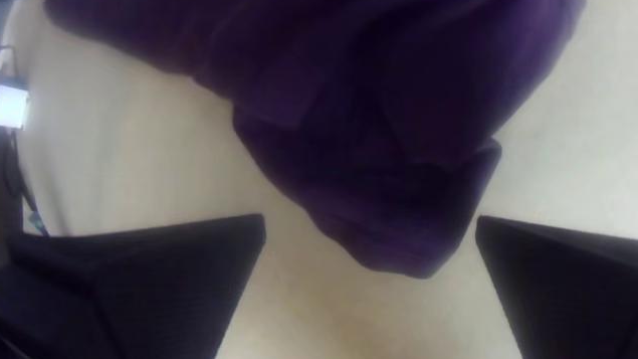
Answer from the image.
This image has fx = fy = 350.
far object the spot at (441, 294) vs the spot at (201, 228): The spot at (441, 294).
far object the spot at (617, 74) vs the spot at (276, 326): The spot at (276, 326).
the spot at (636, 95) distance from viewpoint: 0.09 meters.
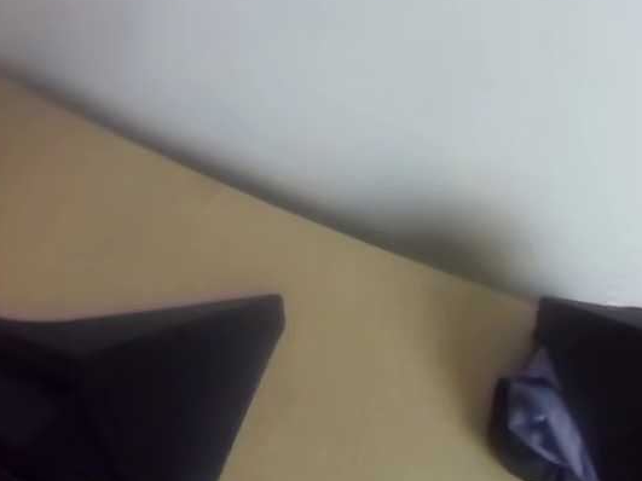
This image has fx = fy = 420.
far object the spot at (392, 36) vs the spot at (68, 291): The spot at (392, 36).
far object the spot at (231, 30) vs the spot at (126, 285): The spot at (231, 30).
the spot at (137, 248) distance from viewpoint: 0.41 meters.
